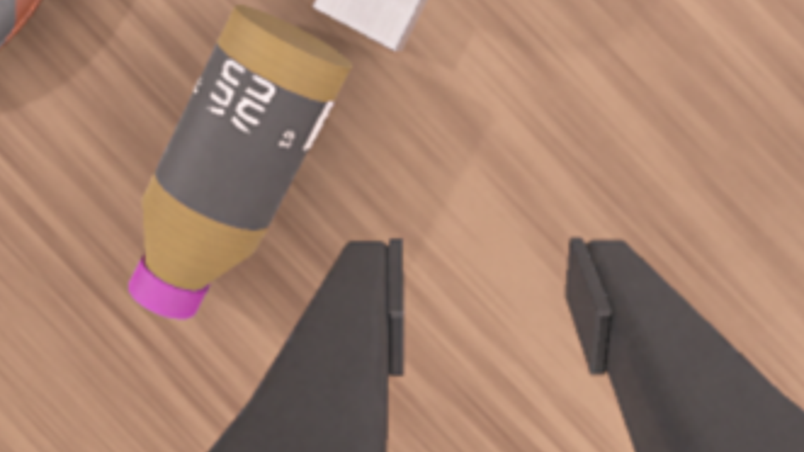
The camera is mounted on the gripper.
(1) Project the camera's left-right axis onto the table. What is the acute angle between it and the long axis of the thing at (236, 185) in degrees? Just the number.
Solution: 61
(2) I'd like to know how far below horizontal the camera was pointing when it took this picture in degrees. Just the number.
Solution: 74
